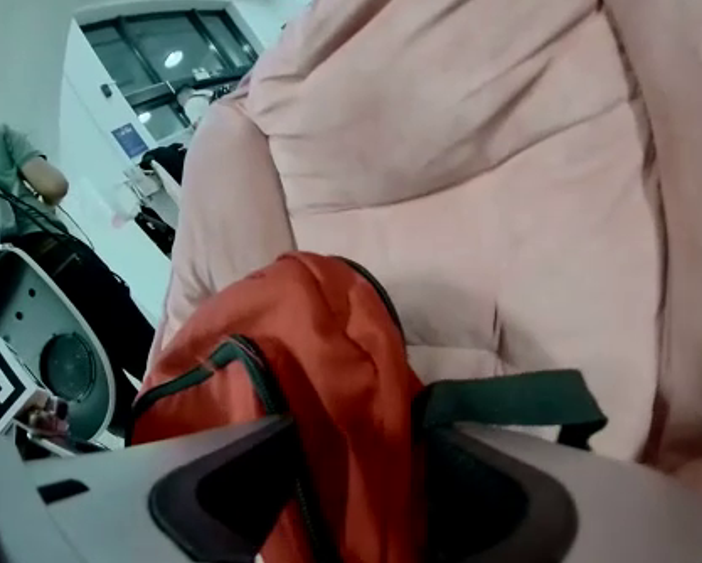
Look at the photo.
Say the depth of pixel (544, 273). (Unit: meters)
0.140 m.

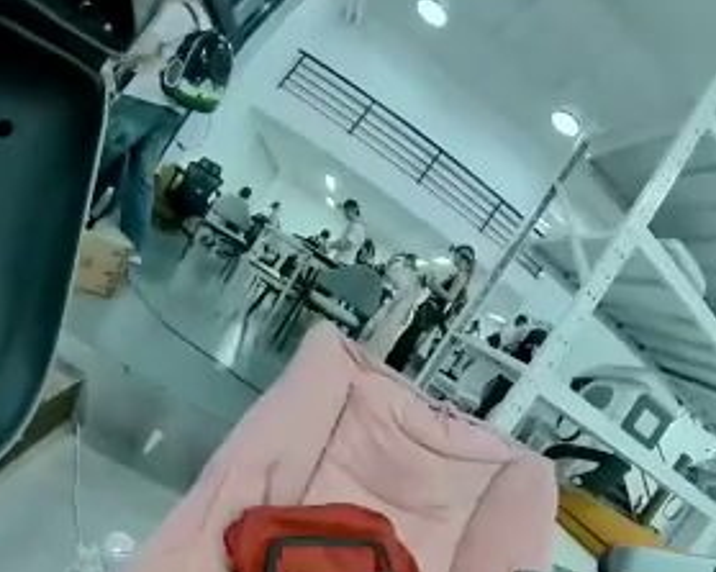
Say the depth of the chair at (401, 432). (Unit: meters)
0.701 m.

